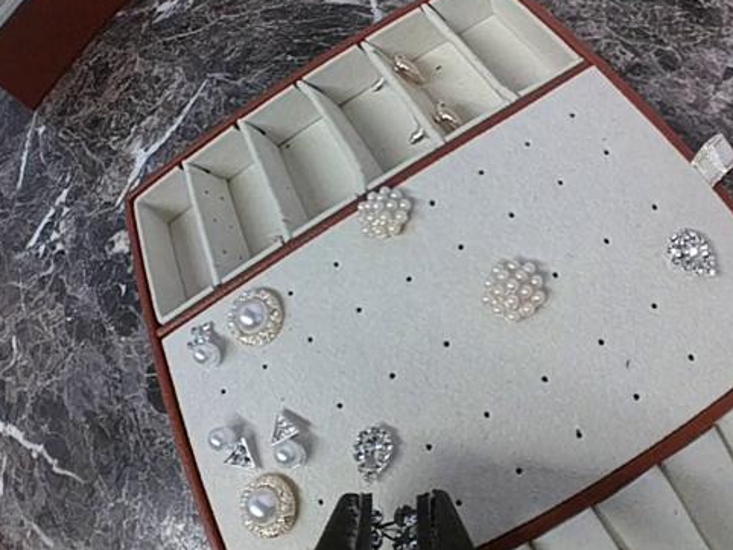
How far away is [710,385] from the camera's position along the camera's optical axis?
0.295 ft

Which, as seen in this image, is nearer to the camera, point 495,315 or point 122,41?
point 495,315

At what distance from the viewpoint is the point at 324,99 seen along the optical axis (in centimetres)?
16.4

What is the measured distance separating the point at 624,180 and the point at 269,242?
0.107 meters

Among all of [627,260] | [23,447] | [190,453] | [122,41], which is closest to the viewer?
[627,260]

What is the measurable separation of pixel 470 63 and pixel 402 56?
2.3cm

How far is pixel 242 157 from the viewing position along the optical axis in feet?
0.578

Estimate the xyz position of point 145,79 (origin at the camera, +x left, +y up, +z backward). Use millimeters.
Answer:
(117, 100, -243)

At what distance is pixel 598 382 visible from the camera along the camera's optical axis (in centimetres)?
10.0

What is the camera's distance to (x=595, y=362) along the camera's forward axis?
0.102 m

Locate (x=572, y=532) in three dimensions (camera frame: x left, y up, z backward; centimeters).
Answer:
(-4.1, -5.3, -9.2)

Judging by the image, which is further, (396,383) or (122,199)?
(122,199)

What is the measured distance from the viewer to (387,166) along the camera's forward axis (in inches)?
5.96

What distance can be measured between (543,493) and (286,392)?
65mm

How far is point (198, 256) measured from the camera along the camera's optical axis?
0.169m

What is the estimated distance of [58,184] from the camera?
0.242 metres

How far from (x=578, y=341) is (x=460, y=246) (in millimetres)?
36

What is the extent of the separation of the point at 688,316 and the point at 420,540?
72mm

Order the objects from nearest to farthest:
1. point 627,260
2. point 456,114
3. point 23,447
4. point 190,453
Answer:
point 627,260 < point 190,453 < point 456,114 < point 23,447

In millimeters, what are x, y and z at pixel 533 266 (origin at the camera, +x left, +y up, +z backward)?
(-37, 2, -113)

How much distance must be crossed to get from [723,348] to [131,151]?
24.0 centimetres

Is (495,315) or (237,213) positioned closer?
(495,315)

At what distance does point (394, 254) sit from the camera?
12.8 cm
